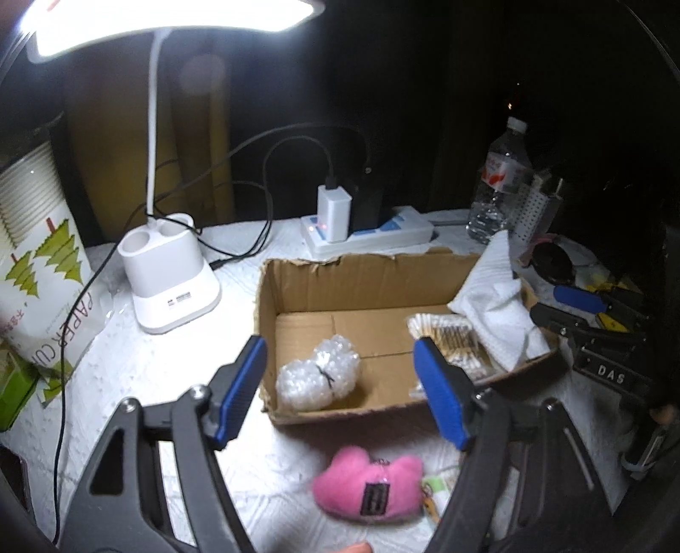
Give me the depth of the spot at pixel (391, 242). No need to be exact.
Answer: The depth is 14 in.
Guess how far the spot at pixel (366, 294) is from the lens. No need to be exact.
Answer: It's roughly 10 in from the lens.
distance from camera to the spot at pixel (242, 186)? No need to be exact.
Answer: The camera is 19 in from the spot at pixel (242, 186).
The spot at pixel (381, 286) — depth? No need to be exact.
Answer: About 10 in.
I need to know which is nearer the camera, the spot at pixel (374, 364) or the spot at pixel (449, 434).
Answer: The spot at pixel (449, 434) is the nearer one.
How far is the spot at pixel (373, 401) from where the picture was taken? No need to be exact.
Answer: Maybe 8 in.
